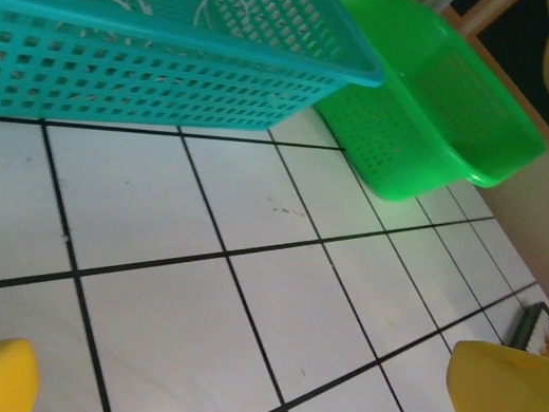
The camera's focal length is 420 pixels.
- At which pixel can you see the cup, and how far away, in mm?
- I can't tell, because I don't see any cup.
